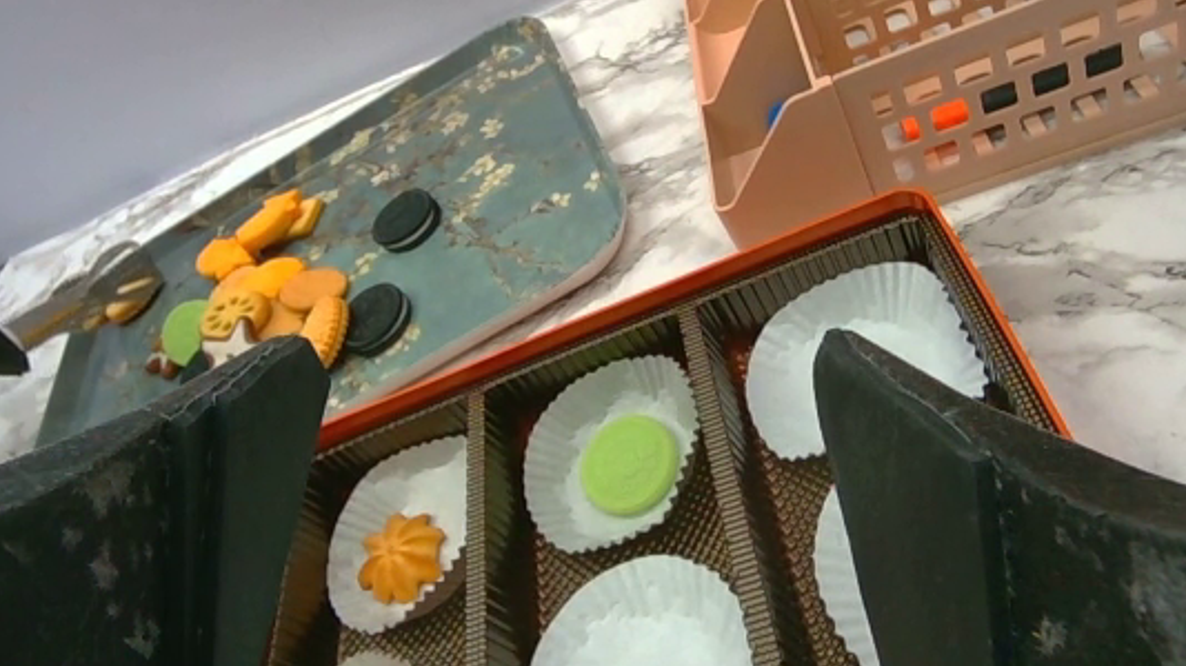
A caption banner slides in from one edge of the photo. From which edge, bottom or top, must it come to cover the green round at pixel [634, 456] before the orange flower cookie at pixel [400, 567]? top
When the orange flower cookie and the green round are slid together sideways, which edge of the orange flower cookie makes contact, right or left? right
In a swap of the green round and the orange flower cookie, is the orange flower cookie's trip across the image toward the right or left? right
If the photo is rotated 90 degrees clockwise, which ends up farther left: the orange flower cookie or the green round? the orange flower cookie
